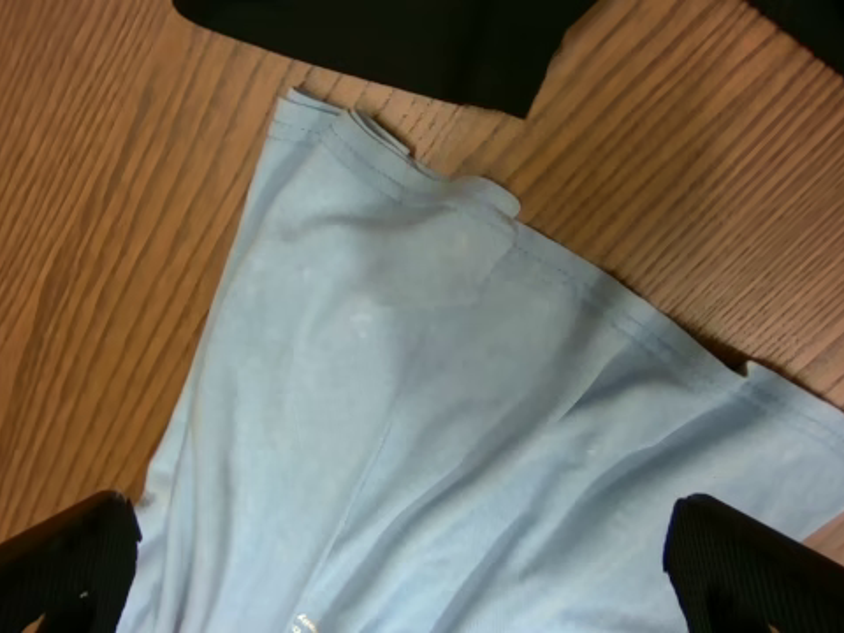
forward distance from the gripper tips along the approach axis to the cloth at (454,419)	15.0 cm.
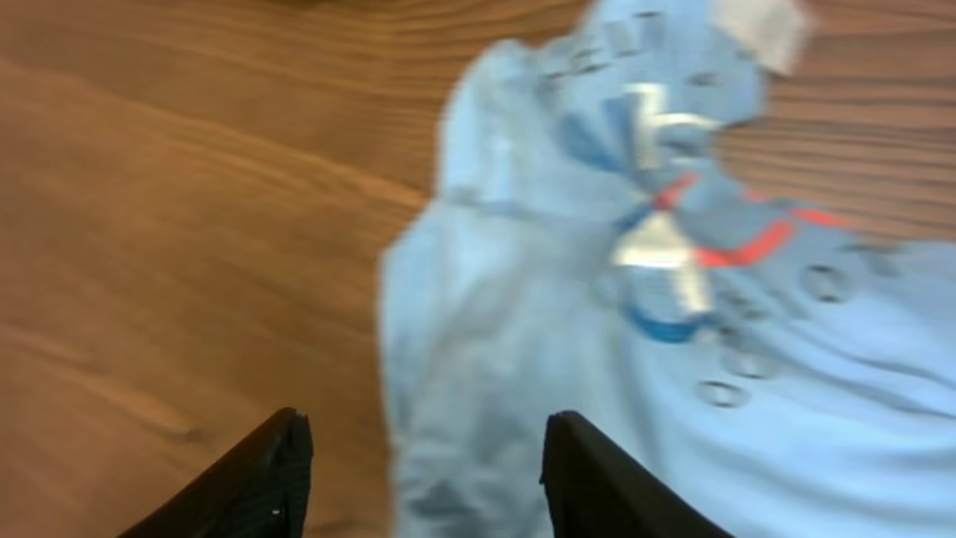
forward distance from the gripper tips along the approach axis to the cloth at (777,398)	8.2 cm.
